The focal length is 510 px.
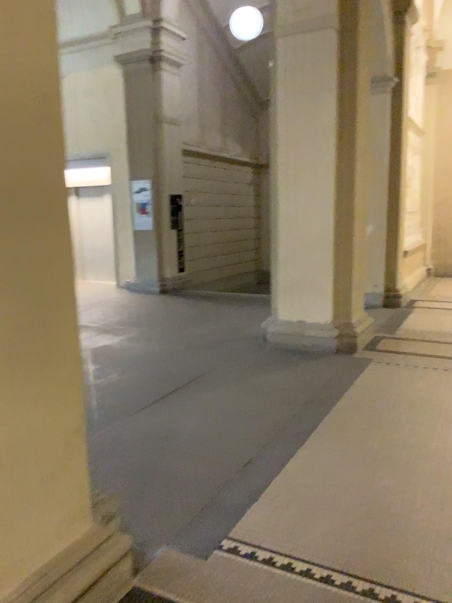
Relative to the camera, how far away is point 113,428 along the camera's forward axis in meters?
3.36

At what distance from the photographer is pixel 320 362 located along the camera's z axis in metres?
4.80

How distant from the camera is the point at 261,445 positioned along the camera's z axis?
3082 mm

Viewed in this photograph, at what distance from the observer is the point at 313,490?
2547 mm

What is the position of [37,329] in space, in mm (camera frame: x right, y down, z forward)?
(-596, 95, 1594)

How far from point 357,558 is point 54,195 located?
180 centimetres

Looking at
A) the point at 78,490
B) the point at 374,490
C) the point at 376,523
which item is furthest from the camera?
the point at 374,490

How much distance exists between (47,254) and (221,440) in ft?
6.39

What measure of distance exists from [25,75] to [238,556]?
1.91 m

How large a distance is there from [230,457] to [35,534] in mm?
1467

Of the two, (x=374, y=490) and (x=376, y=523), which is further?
(x=374, y=490)

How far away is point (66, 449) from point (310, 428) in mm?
1928

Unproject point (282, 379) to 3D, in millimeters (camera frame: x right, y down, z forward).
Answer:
(476, 681, 4340)

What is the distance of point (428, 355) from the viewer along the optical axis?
4.84 m

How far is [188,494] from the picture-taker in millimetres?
2564

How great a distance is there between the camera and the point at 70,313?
170 cm

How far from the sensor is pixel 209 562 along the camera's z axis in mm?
2033

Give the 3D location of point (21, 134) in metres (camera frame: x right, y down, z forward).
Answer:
(-0.61, -0.49, 1.50)

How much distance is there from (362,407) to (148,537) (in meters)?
1.92

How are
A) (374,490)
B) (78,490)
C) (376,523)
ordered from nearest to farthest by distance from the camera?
(78,490)
(376,523)
(374,490)

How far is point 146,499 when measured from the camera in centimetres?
255

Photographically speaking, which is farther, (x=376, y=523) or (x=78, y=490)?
(x=376, y=523)
